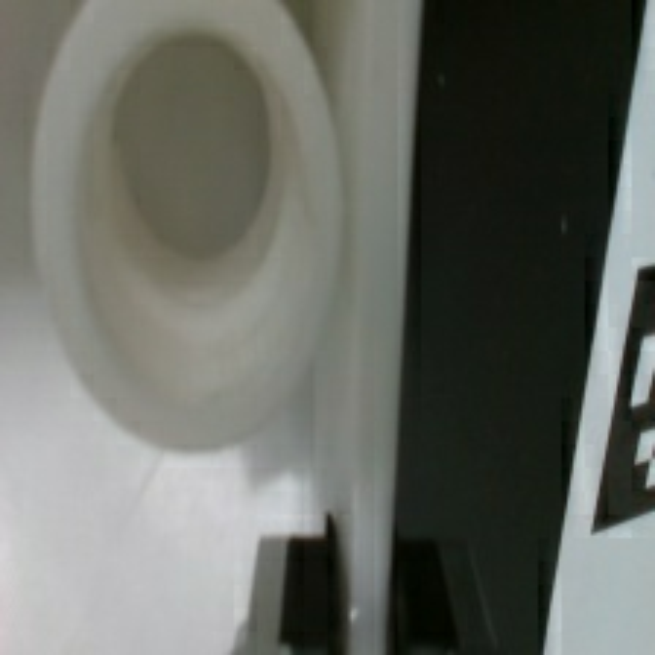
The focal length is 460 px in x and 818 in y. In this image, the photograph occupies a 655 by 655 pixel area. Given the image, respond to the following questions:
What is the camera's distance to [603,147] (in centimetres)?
10.5

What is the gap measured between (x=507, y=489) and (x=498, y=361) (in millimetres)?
24

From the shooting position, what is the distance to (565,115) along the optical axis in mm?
100

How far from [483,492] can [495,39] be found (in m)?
0.065

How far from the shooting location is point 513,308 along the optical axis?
0.109 m

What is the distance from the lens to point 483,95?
0.306 ft

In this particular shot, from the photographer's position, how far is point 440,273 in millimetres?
97

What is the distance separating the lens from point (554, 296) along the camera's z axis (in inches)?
4.41

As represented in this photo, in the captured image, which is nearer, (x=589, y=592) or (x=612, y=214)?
(x=612, y=214)

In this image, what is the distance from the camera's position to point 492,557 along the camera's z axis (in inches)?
5.07

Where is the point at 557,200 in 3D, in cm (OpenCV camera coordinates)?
(5.1, -1.6, 10.5)

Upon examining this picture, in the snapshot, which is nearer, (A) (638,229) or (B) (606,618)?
(A) (638,229)

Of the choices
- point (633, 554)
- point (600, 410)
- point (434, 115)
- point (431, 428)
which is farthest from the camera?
point (633, 554)

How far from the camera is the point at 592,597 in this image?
0.147 meters

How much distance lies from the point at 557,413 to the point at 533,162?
0.042 m

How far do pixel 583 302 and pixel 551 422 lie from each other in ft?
0.064

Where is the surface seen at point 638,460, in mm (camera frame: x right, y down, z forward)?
(90, 23, 136)
